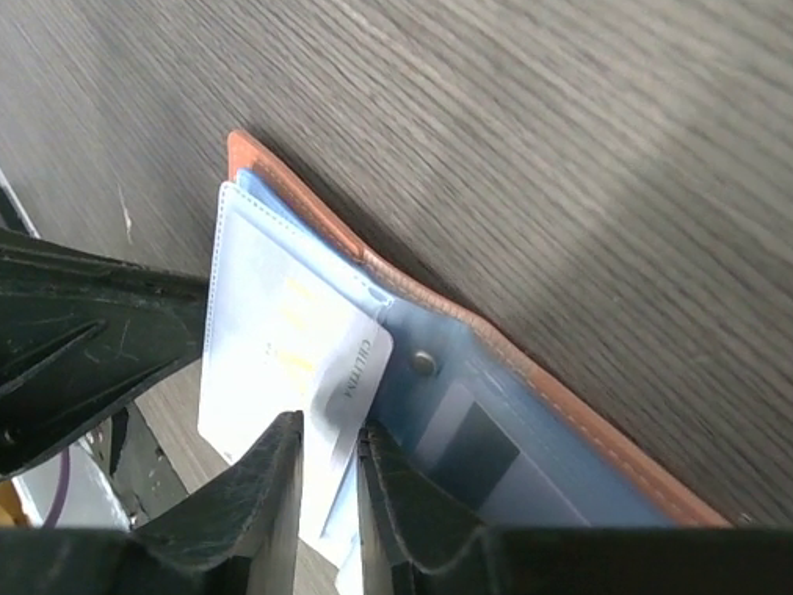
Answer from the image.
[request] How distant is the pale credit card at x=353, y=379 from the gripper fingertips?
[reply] 1.7 centimeters.
